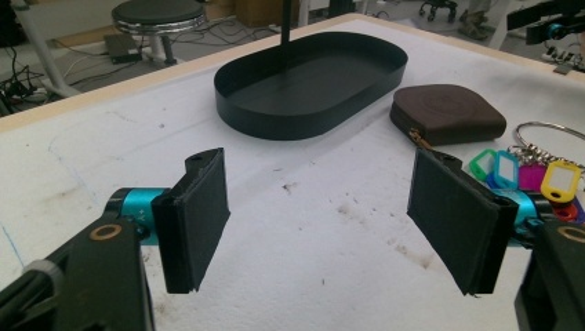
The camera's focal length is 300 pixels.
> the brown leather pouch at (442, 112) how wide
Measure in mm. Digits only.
112
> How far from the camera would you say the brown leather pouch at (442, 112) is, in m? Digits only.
0.313
